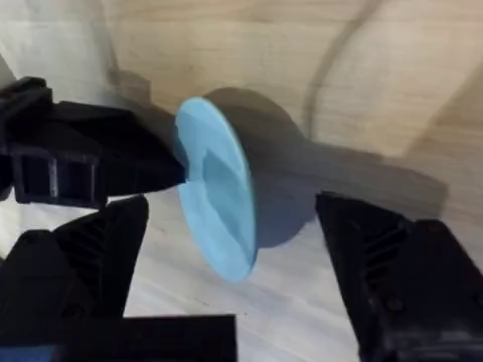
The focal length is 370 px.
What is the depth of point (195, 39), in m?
0.23
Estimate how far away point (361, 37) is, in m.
0.18
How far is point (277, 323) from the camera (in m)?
0.28
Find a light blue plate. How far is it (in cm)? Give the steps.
Pixel: (217, 195)
Opposite edges: (200, 97), (231, 281)
Apparent span = sqrt((231 - 200)^2 + (281 - 97)^2) = 187 px
Real span: about 11.2 cm
Distance from the camera = focal length * real span / apparent span = 370 * 11.2 / 187 = 22.2 cm
